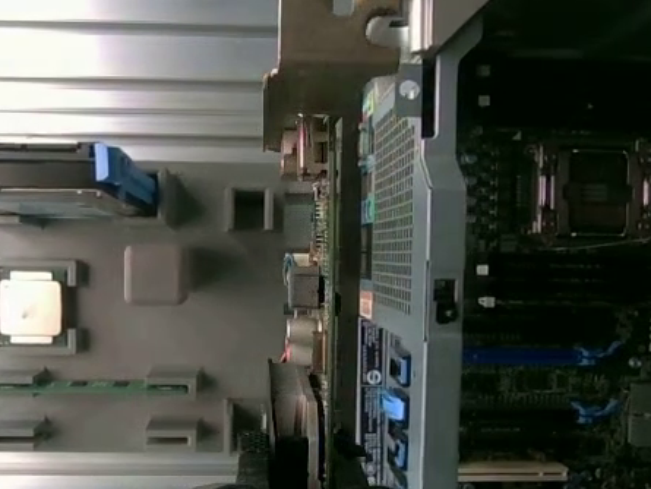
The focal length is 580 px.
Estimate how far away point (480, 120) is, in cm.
39.8
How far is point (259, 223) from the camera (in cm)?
38.6
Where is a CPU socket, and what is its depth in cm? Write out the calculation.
Pixel: (596, 185)
Opposite edges: (593, 141), (593, 239)
Apparent size = 239 - 141 = 98 px
Physical size ~ 6.9 cm
Distance = focal length * physical size / apparent size = 580 * 6.9 / 98 = 40.8 cm
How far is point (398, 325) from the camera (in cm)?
29.7
